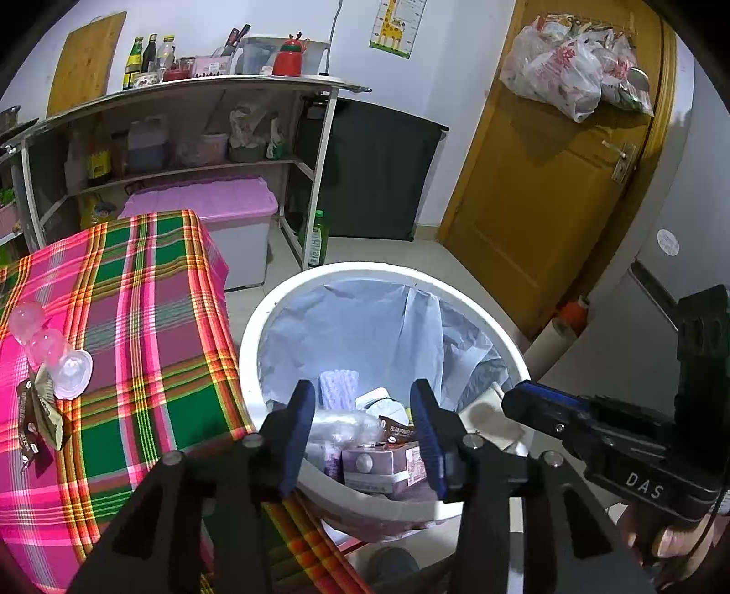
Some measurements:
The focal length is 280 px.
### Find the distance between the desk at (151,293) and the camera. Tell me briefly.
About 20.2 cm from the camera.

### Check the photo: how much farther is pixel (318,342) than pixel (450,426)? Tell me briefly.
Depth difference is 20.0 cm.

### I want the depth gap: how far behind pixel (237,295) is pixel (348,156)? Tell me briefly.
By about 16.8 cm.

